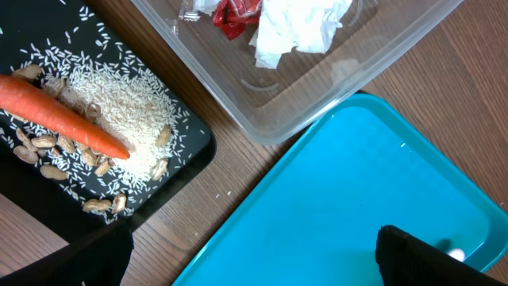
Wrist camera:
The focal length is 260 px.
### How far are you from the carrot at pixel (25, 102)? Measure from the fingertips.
25.1 cm

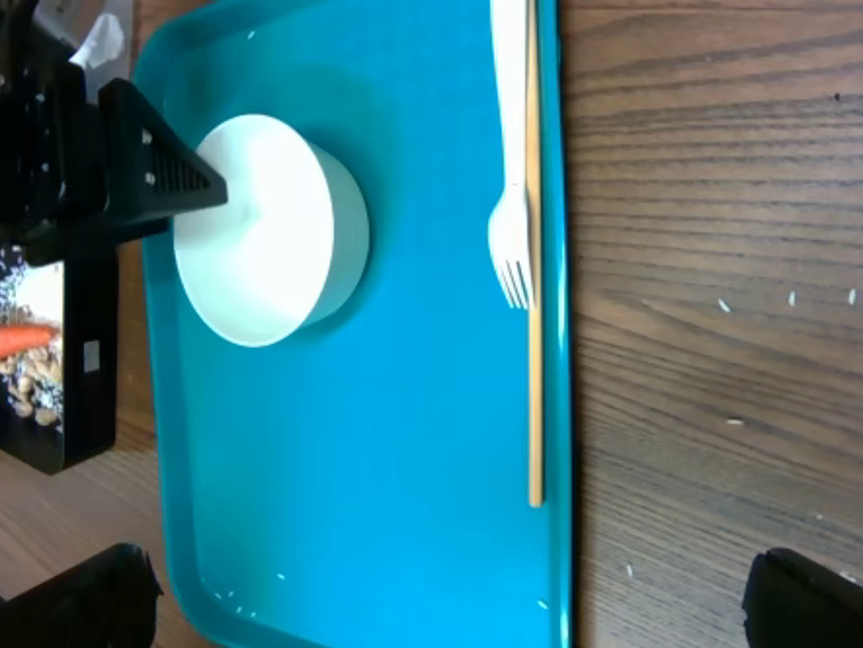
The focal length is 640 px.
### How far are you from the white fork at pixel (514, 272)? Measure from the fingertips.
21.4 cm

